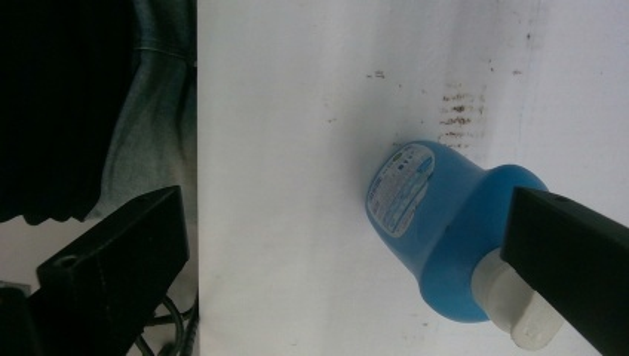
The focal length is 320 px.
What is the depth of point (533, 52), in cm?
28.9
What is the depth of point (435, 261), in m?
0.152
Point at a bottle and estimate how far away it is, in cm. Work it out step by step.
Position in the image: (438, 203)
Endpoints: (442, 314), (500, 166)
Span in the image = √((500 − 442)² + (314 − 166)²) = 159 px
Real span ≈ 7.8 cm
Distance = focal length × real span ÷ span in the image = 320 × 7.8 ÷ 159 = 15.7 cm
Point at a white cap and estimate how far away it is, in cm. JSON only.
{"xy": [516, 307], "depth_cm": 11.6}
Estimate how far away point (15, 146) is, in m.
0.287
